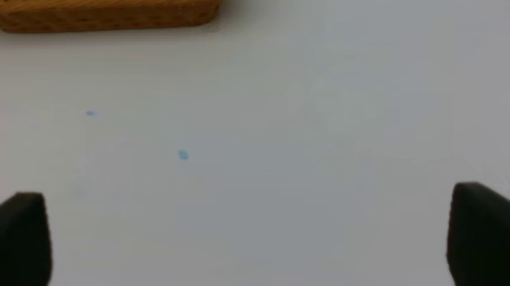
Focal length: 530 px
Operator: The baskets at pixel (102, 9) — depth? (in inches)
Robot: It's about 20.3 in away.
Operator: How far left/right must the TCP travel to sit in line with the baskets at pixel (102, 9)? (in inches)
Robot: About 4.7 in left.
